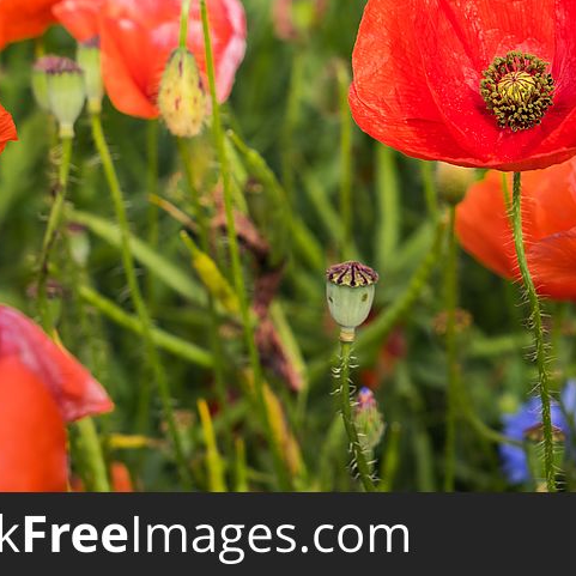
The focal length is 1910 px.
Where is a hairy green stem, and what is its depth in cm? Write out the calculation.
Position in the image: (537, 339)
Edges: (515, 174), (556, 490)
Apparent size = √((556 − 515)² + (490 − 174)²) = 319 px
Physical size ≈ 6.4 cm
Depth = focal length × physical size / apparent size = 1910 × 6.4 / 319 = 38.3 cm
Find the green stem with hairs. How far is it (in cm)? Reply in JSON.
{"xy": [232, 241], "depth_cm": 43.9}
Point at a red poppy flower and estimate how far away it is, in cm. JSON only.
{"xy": [513, 44], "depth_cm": 40.4}
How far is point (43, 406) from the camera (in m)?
0.319
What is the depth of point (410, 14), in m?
0.381
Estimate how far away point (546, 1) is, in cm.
39.5
